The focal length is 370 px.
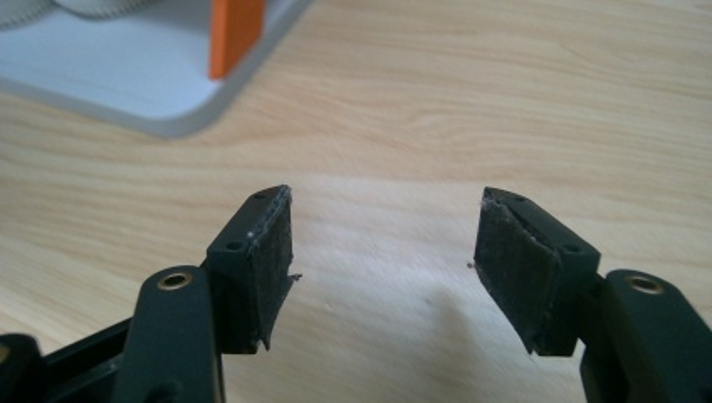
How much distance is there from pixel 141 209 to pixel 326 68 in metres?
0.108

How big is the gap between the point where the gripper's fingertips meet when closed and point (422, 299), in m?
0.031

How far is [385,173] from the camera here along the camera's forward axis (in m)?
0.150

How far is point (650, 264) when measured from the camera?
0.126 meters

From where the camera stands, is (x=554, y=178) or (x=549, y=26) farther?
(x=549, y=26)

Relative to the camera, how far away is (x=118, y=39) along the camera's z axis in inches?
7.44

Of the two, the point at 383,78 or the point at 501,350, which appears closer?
the point at 501,350

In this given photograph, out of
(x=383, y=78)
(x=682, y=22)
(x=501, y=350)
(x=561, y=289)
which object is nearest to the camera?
(x=561, y=289)

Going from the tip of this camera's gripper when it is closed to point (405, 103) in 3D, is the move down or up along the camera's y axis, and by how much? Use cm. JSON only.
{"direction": "up", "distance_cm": 5.2}

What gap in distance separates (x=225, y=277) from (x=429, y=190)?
0.310 ft

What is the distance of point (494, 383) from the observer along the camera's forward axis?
0.353 ft

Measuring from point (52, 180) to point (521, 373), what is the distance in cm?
19.1

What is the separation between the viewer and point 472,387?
0.352 feet

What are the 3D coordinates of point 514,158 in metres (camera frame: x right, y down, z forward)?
(0.067, -0.018, 0.152)

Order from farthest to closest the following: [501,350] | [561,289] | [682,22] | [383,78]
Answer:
[682,22]
[383,78]
[501,350]
[561,289]

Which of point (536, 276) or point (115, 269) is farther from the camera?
point (115, 269)

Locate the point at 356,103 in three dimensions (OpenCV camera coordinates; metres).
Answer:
(0.001, -0.046, 0.172)

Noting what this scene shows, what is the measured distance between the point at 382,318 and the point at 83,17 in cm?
22.9

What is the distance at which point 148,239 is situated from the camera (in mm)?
136

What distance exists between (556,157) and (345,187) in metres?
0.090

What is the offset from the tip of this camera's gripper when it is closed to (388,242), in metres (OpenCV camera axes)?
(0.003, 0.009, 0.021)

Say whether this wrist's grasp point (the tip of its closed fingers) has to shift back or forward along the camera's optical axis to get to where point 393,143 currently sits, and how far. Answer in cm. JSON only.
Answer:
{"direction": "forward", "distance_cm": 4.6}

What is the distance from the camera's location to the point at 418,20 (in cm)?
20.6

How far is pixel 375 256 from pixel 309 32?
0.138 meters

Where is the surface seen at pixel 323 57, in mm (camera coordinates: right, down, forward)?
(-17, -75, 190)

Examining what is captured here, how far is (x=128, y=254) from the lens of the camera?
0.436 ft

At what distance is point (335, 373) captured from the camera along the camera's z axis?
110 millimetres
